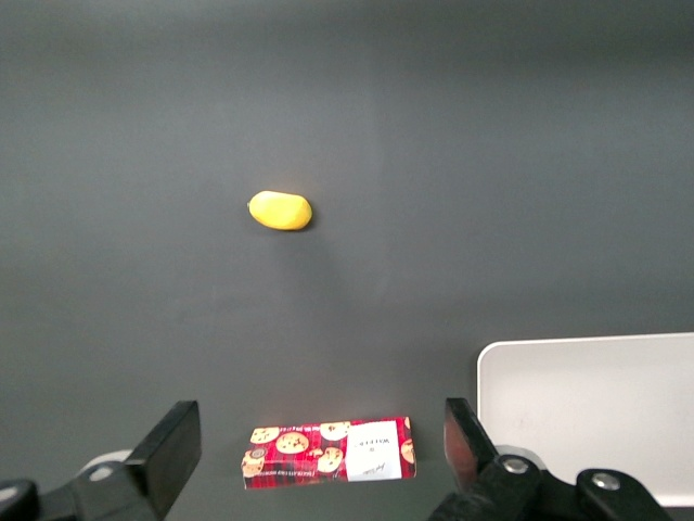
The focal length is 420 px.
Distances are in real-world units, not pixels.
As the crow flies, the spot at x=264, y=17 to the spot at x=453, y=178 is 335 millimetres.
In camera coordinates, the spot at x=126, y=403 has a depth of 650 millimetres.
Along the camera's viewing axis, the spot at x=28, y=471 is 672 millimetres out.
